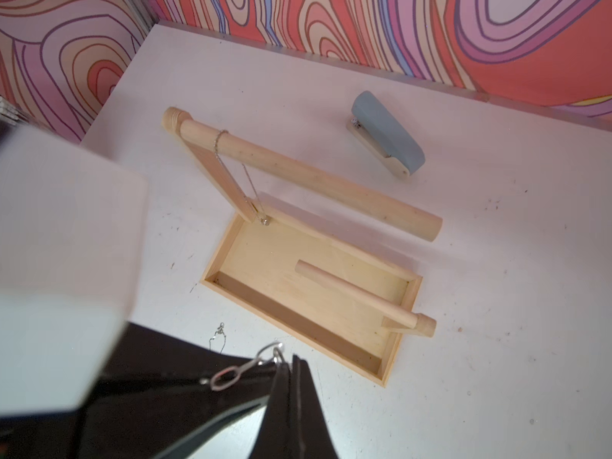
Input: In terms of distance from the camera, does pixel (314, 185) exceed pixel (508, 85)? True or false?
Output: False.
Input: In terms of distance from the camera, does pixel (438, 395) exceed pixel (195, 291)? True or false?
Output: False.
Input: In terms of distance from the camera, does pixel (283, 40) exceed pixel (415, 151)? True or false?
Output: True.
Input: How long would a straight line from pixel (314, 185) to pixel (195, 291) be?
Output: Roughly 329 mm.
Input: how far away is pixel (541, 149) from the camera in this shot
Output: Roughly 456 mm.
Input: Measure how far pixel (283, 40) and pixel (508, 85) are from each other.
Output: Roughly 457 mm.
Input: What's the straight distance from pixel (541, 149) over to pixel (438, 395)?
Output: Roughly 415 mm.
